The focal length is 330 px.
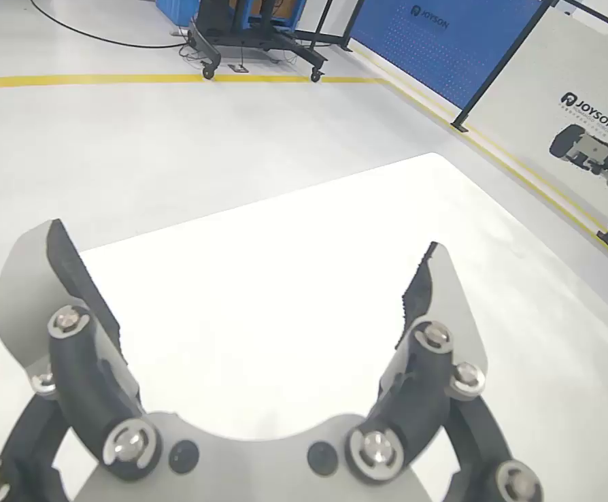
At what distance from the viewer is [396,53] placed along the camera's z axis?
319.1 cm

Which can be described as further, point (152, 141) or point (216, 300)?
point (152, 141)

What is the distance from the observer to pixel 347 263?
1.420 feet

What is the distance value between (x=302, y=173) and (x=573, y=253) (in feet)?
6.350

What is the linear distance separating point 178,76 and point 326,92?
115.4 cm

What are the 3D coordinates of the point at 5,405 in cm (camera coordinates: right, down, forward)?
(-20.1, 10.7, 19.2)

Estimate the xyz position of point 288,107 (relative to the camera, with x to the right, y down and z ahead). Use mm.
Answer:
(-98, -924, 2049)

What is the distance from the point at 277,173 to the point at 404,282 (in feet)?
3.912

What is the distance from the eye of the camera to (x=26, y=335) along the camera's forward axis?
0.074 m

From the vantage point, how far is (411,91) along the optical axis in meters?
3.244

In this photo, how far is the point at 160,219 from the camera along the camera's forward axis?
1.097 meters

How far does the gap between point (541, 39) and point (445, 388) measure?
131.59 inches

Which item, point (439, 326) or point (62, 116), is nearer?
point (439, 326)

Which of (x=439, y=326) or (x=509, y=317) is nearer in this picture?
(x=439, y=326)

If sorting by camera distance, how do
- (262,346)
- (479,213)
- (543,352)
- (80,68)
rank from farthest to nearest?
(80,68) → (479,213) → (543,352) → (262,346)

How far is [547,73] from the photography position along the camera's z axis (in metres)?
2.507

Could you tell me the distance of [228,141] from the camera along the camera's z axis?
1.556 m

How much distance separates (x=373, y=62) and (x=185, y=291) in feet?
12.605

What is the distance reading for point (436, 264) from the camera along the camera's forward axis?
115 mm

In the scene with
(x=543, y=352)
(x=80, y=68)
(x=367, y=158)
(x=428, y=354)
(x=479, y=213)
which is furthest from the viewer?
(x=367, y=158)

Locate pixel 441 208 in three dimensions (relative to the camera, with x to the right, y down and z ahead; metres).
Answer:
(0.252, -0.079, 0.631)

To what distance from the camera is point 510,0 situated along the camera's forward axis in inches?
96.75

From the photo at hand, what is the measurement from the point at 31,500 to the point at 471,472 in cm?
9.6
